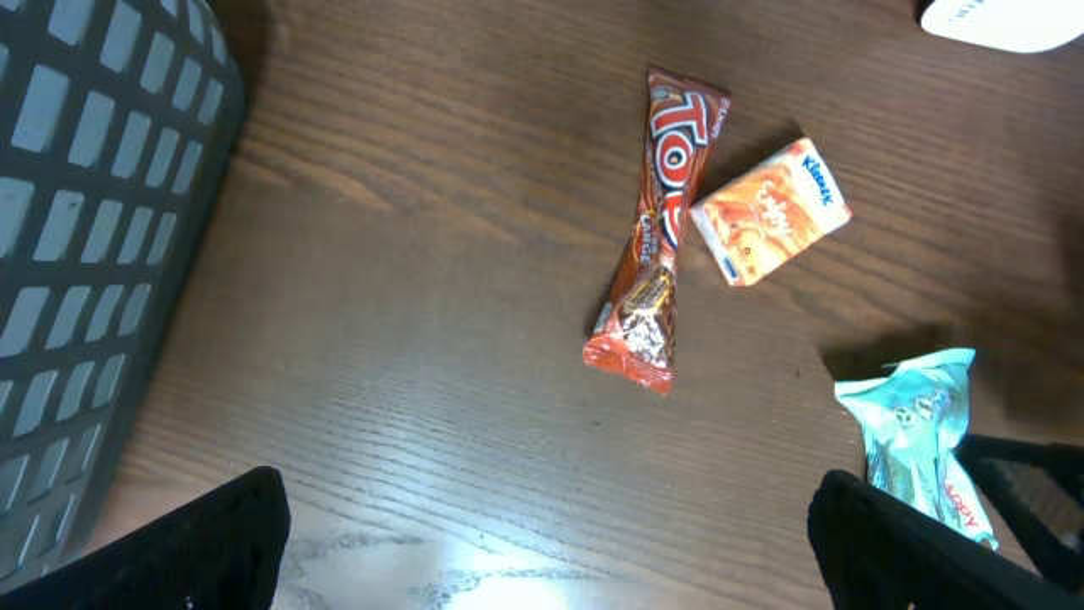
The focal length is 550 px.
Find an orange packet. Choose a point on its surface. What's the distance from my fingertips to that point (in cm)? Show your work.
Where the fingertips would meet: pixel (541, 501), depth ≈ 9.5 cm
Orange packet: pixel (630, 344), depth ≈ 30.1 cm
Ahead = object depth − fingertip depth = 30.1 − 9.5 = 20.6 cm
Right of the fingertips ≈ 4.7 cm
Down from the fingertips ≈ -1.3 cm
Distance = √(ahead² + right² + down²) = √(20.6² + 4.7² + (-1.3)²) = 21.2 cm
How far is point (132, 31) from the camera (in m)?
0.197
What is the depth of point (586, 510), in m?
0.326
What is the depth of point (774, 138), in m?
0.327
